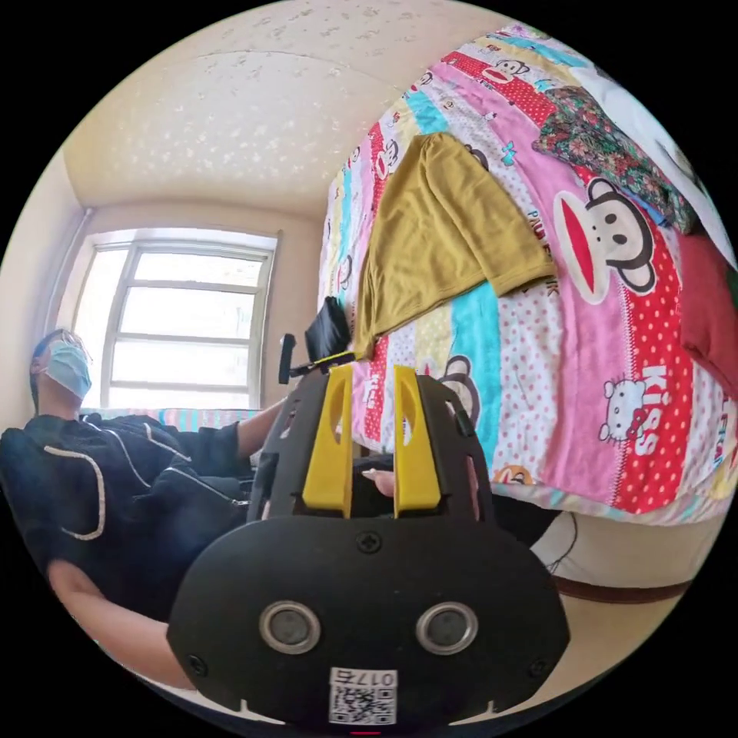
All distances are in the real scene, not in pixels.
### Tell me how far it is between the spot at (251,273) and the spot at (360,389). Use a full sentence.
Measured in 3D, the distance from the spot at (251,273) to the spot at (360,389) is 1657 mm.

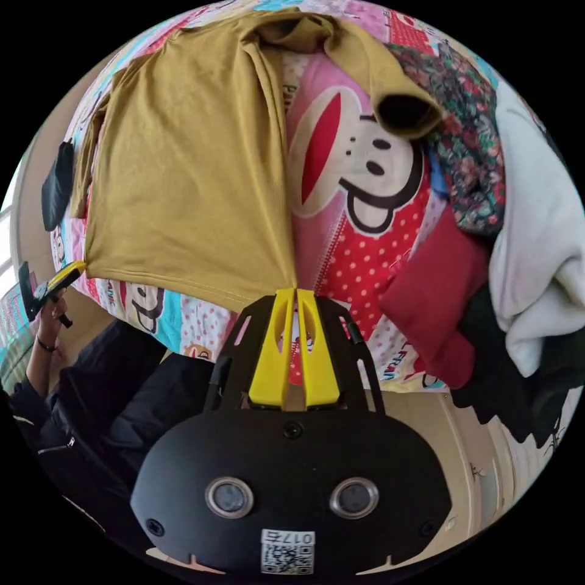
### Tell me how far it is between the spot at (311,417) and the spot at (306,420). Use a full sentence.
Measured in 3D, the distance from the spot at (311,417) to the spot at (306,420) is 2 mm.

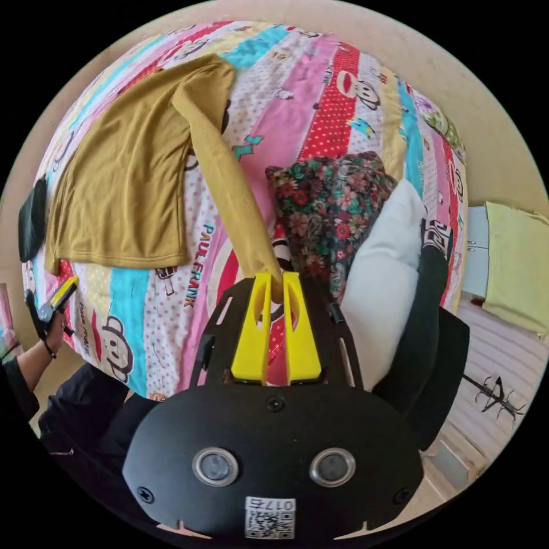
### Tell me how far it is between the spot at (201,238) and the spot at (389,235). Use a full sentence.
Measured in 3D, the distance from the spot at (201,238) to the spot at (389,235) is 337 mm.

